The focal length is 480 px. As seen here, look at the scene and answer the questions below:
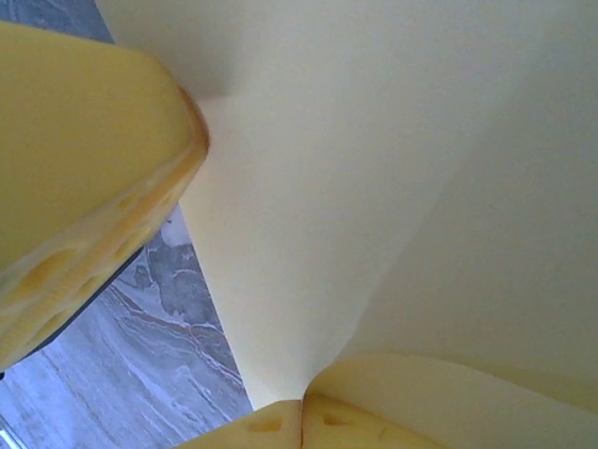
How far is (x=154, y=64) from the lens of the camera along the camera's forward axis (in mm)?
73

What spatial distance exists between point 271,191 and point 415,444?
0.045 m

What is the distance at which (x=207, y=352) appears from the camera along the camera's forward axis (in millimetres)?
118

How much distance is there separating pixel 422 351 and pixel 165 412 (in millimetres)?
116

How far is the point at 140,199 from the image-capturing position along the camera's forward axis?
0.074 metres

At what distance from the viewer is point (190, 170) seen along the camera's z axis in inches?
3.38

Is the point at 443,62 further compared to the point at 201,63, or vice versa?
the point at 201,63

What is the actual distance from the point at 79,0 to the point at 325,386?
9.1 cm

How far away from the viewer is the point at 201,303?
11.1 centimetres

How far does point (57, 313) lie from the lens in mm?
93

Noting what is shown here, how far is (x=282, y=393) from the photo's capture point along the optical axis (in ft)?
0.332

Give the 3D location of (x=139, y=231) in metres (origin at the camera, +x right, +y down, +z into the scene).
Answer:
(-0.030, 0.001, 0.091)

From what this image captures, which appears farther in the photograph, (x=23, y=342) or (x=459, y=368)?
(x=23, y=342)

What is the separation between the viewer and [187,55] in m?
0.082

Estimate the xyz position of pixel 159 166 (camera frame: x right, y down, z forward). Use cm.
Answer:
(-2.0, -0.8, 6.8)

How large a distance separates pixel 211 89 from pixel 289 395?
0.205ft

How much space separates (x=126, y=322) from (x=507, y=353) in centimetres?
12.1

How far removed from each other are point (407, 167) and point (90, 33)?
0.076m

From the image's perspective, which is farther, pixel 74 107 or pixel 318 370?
pixel 318 370

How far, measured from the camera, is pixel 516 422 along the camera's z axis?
6.4 cm

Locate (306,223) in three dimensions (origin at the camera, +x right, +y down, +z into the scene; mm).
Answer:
(1, 0, 77)
